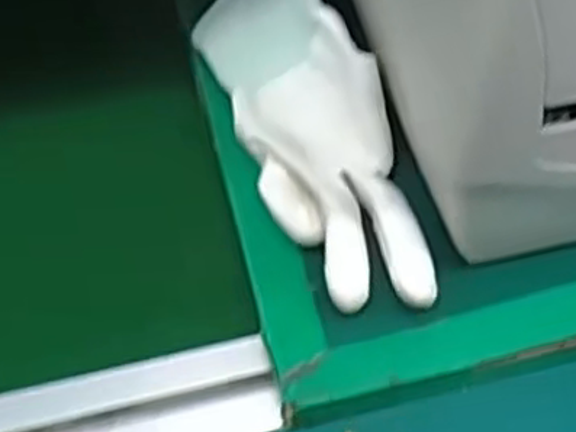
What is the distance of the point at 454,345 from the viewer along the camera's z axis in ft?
1.09

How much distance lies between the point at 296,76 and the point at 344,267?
9.7 centimetres

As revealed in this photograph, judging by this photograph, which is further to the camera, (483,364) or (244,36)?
(244,36)

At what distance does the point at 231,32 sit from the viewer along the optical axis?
408 millimetres

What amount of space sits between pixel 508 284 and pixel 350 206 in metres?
0.07

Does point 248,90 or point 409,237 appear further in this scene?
point 248,90

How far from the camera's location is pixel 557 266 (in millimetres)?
350

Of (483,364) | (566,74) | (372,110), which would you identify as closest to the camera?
(566,74)

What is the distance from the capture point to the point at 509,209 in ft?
1.08

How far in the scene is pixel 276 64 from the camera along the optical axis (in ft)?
1.30

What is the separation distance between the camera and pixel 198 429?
37.0cm

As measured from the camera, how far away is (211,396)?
37.5cm

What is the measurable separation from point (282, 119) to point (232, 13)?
0.06 metres

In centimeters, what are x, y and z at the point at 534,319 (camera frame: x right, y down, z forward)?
(9.0, 3.8, 33.7)

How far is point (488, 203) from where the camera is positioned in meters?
0.32

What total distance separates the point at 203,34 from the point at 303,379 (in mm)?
167

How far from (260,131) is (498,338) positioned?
0.12 meters

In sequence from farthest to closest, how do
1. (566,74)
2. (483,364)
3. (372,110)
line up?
(372,110) → (483,364) → (566,74)

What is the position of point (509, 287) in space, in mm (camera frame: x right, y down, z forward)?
(83, 27, 346)

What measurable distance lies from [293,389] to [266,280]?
4.7cm

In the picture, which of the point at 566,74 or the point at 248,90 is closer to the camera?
the point at 566,74

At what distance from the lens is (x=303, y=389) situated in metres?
0.33

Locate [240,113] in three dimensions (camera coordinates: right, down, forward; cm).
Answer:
(-1.9, -4.1, 38.3)
